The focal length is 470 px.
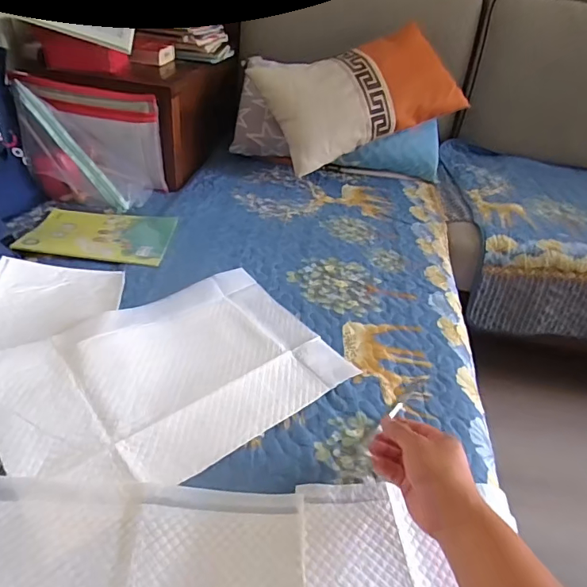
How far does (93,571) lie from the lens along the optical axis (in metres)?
0.438

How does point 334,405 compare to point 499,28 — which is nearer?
point 334,405

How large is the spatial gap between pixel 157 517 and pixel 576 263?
1.047 m

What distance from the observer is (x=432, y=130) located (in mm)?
1298

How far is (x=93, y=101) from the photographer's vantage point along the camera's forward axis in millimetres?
1017

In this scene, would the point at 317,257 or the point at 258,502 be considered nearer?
the point at 258,502

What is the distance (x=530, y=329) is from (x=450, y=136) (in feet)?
2.333

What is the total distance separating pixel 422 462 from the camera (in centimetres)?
45.4

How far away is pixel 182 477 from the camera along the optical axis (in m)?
0.522

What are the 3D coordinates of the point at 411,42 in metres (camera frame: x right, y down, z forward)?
(0.326, -0.695, 1.298)

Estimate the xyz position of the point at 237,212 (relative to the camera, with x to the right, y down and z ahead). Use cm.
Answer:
(-12.7, -18.5, 106.5)

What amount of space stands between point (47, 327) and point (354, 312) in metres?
0.475

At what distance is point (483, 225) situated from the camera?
3.735 feet

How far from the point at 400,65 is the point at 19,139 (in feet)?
3.092

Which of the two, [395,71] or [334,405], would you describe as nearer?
[334,405]

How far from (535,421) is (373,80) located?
3.570 feet

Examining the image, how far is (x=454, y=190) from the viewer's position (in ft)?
4.208

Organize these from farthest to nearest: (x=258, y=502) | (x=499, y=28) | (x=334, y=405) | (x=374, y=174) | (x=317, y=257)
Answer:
(x=499, y=28) > (x=374, y=174) > (x=317, y=257) > (x=334, y=405) > (x=258, y=502)

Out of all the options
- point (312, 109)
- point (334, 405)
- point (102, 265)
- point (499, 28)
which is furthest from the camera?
point (499, 28)

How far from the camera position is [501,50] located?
1.538m

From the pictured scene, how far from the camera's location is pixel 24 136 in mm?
997

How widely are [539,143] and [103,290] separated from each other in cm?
158.8

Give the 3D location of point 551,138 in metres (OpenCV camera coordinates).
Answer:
(0.907, -0.545, 1.646)
